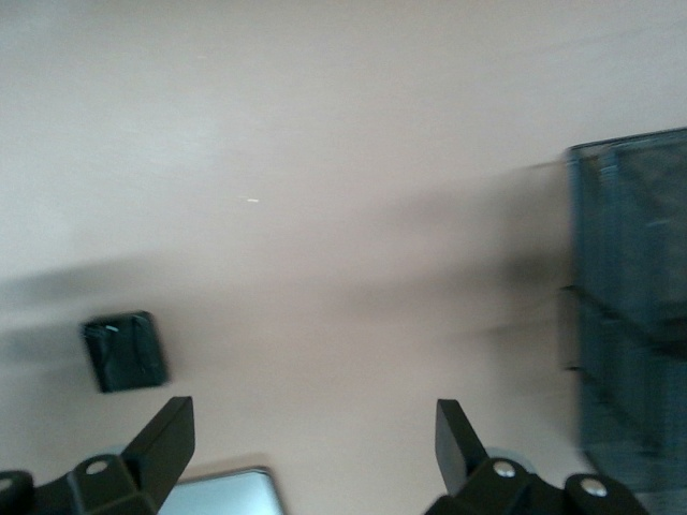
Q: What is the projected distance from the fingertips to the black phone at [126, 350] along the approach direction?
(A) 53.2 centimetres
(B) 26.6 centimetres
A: (B)
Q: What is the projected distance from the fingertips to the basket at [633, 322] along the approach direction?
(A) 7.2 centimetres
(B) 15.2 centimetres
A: (B)
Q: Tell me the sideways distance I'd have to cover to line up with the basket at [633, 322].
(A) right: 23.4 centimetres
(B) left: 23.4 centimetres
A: (A)
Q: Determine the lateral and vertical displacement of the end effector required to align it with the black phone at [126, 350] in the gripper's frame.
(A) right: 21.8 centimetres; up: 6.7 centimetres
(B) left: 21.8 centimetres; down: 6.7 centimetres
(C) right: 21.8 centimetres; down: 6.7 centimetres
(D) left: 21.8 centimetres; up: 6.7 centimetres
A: (B)
